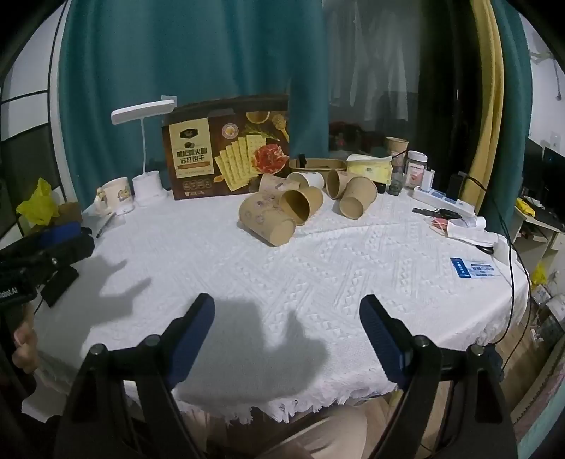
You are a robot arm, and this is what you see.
Compared with 100mm, is the brown paper cup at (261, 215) narrower?
(1) No
(2) Yes
Answer:
2
The white cloth at (287, 346) is the destination. Which way should the white desk lamp be pushed: left or right?
(1) right
(2) left
Answer:
1
does moving the brown paper cup to the white desk lamp mean bringing it closer to the camera or farther from the camera?
(1) closer
(2) farther
Answer:
2
Relative to the white desk lamp, which way is the brown paper cup in the photo: right or left?
(1) right
(2) left
Answer:
1
From the camera's viewpoint, does the brown paper cup sit closer or farther than the white cloth at (287, 346)?
(1) farther
(2) closer
Answer:
1
Which way, up or down in the image, would the brown paper cup have to slide to end up at the white cloth at (287, 346)?
(1) down
(2) up
Answer:
1
Given the white desk lamp, is the white cloth at (287, 346) down or up from it in the picture?
(1) up
(2) down
Answer:
2
